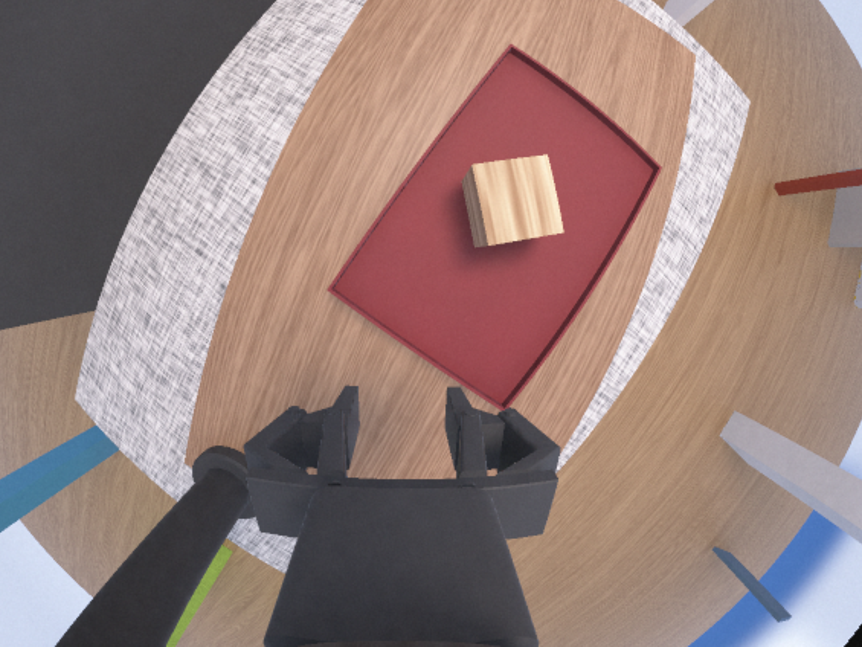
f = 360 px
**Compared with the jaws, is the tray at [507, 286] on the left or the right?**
Right

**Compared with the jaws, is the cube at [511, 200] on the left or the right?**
Right

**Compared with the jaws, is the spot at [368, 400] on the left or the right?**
Left

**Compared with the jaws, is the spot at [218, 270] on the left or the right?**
Left

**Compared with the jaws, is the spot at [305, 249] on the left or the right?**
Left

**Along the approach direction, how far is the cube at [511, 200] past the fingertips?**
3.5 in

